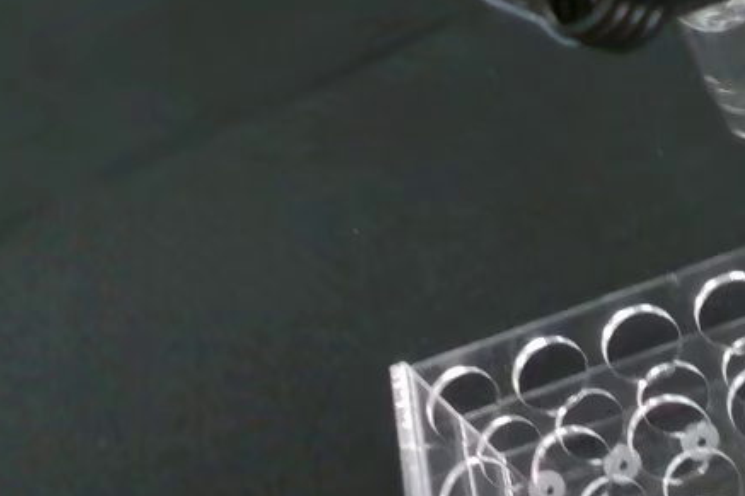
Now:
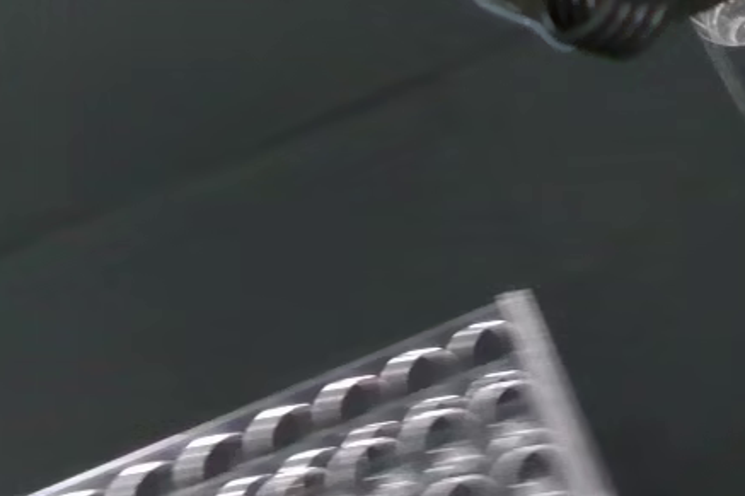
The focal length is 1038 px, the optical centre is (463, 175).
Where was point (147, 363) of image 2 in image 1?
[678, 140]
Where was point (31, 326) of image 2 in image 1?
[517, 98]
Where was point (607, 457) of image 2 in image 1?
out of view
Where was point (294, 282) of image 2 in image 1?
out of view
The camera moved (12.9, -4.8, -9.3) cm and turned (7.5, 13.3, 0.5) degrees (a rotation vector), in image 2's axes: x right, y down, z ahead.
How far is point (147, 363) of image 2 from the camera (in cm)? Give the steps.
Match in image 1: (678, 140)
Lens distortion: small
Corrected for the turn = (678, 140) rotated by (-7.5, -13.3, -0.5) degrees = (434, 275)
Shift in x = 434 − 147 = 287 px
Pixels from centre = 434 − 463 = -29 px
Depth = (focal length × move right − pixels from centre × move ahead) ÷ shift = (1038 × 12.9 − (-29) × (-9.3)) ÷ 287 = (13390.2 − 269.7) ÷ 287 = 13120.5 ÷ 287 = 45.7 cm
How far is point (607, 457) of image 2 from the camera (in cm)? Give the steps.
Match in image 1: out of view, so can't triangulate
Depth by eye ≈ 39.1 cm
